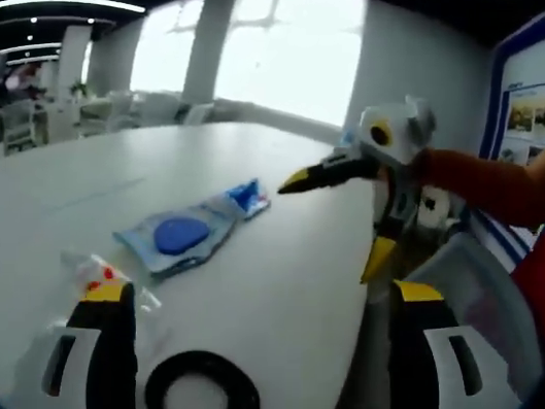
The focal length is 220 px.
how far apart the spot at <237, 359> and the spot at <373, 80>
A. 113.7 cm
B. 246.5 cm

B

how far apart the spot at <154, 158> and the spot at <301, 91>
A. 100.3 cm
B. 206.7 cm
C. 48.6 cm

B

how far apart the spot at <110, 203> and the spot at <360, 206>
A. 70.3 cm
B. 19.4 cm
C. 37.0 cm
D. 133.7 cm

A

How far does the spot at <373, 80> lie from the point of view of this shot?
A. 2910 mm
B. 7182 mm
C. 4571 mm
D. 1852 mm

D

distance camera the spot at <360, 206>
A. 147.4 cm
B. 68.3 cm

B

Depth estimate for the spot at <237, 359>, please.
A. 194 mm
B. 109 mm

A

